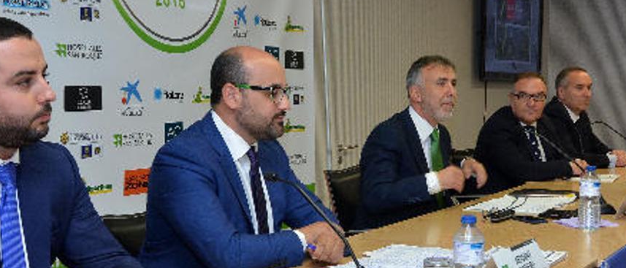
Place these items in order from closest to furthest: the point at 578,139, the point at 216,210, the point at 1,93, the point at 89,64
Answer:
1. the point at 1,93
2. the point at 216,210
3. the point at 89,64
4. the point at 578,139

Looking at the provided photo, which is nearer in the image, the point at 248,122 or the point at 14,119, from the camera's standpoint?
the point at 14,119

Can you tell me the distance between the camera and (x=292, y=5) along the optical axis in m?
4.50

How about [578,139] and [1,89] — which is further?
[578,139]

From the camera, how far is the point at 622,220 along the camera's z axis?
2.71m

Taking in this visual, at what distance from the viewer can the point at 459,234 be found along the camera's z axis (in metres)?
1.86

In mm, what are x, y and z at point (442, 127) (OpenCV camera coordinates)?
(559, -28, 3537)

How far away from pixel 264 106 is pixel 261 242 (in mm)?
441

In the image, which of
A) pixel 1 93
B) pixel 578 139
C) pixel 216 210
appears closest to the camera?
pixel 1 93

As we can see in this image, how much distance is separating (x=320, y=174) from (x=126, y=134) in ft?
5.62

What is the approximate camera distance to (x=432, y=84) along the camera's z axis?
3304 mm

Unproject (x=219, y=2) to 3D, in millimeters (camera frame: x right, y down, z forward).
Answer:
(-455, -640, 4000)

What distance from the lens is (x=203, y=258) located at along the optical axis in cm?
194

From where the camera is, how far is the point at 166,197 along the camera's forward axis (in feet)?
6.60

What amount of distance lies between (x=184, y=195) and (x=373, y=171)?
123 cm

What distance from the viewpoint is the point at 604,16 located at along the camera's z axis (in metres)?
8.01

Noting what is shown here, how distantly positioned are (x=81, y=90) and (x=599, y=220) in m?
2.01

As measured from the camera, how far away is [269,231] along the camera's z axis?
2243 mm

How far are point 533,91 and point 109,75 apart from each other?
2.02m

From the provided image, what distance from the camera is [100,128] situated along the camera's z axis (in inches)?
133

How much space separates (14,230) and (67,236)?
0.72ft

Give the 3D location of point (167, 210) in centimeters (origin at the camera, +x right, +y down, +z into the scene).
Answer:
(-35, 19, 201)

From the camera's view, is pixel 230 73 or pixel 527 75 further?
pixel 527 75
